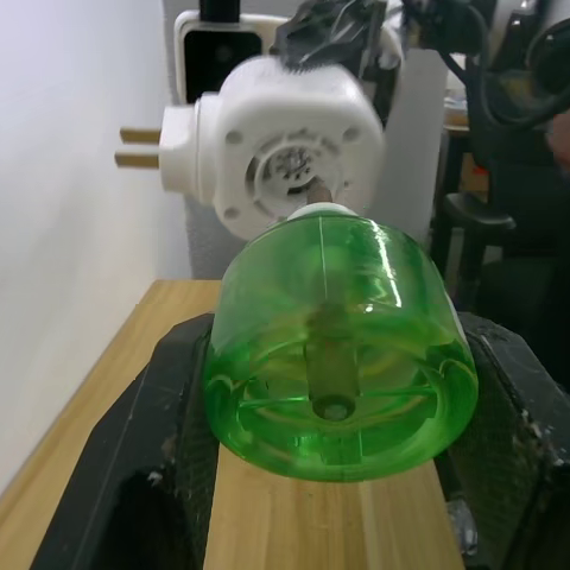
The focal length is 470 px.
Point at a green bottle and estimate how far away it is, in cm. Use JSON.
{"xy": [341, 379], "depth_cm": 7.0}
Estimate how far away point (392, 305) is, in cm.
6.6
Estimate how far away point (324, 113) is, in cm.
13.2
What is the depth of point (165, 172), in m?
0.14
